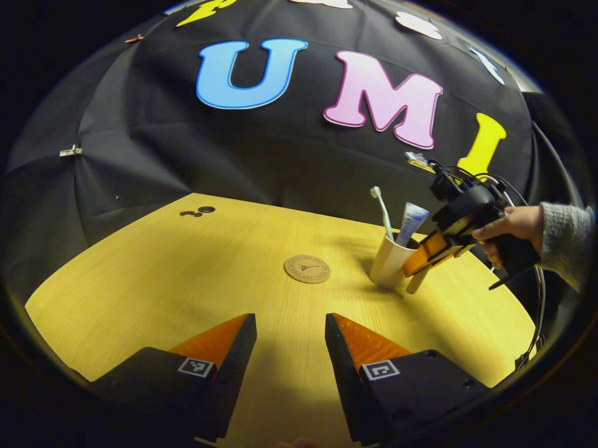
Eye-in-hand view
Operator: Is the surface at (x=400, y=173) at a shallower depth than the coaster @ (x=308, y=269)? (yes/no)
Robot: No.
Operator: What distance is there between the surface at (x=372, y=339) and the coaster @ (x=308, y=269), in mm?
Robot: About 275 millimeters.
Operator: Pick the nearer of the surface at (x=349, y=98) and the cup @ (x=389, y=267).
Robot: The cup @ (x=389, y=267).
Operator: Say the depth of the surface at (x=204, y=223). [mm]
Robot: About 490 millimeters.
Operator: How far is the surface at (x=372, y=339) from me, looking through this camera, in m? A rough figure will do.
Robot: About 0.11 meters.
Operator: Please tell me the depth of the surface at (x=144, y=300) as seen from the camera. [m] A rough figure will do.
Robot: About 0.21 meters.
